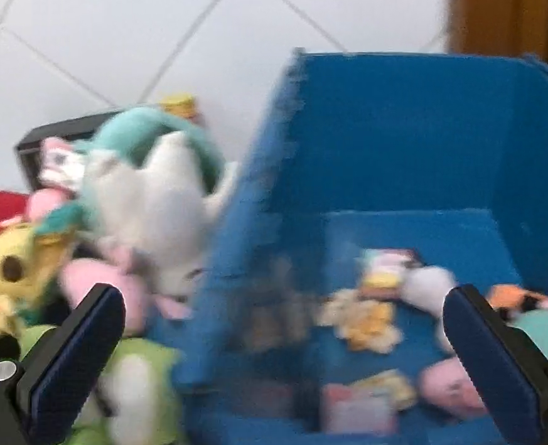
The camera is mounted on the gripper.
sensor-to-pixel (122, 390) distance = 327 mm
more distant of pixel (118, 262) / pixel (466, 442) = pixel (118, 262)
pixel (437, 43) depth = 742 mm
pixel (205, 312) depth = 171 mm
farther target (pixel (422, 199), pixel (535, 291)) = pixel (422, 199)
